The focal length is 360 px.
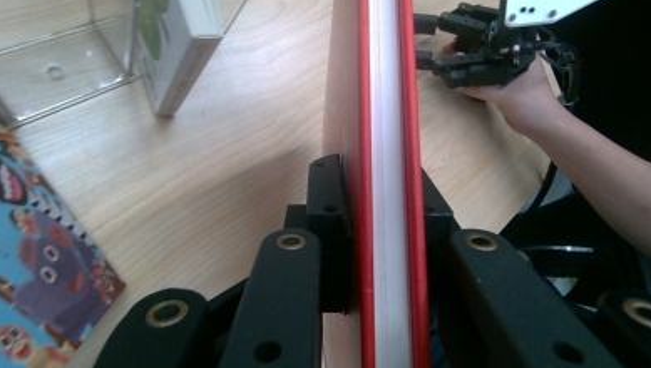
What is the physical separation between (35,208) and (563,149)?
1.562ft

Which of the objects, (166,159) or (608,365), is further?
(166,159)

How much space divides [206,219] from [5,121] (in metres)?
0.143

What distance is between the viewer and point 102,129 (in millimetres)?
259

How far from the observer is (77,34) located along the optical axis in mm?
257

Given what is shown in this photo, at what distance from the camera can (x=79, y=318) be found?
19.2 centimetres

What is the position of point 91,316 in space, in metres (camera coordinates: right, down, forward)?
(-0.130, 0.074, 0.201)

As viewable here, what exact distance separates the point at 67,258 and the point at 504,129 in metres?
0.510

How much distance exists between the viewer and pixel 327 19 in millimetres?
370

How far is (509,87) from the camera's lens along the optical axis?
0.392 meters

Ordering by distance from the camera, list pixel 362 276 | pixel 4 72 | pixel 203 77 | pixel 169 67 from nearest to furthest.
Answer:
pixel 362 276
pixel 169 67
pixel 4 72
pixel 203 77

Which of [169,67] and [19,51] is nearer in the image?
[169,67]

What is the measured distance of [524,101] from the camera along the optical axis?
392 mm

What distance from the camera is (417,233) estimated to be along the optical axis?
71 millimetres

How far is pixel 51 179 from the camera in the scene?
0.241 metres

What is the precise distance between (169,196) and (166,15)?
13.9 cm

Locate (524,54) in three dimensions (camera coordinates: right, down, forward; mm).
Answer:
(200, -130, 361)
